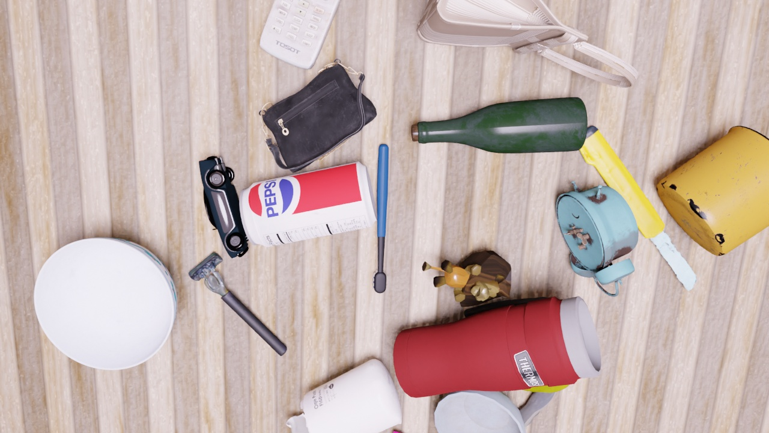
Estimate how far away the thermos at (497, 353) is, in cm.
58.3
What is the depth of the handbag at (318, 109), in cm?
57.1
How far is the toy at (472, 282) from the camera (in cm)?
59.9
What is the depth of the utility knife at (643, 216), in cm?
60.6
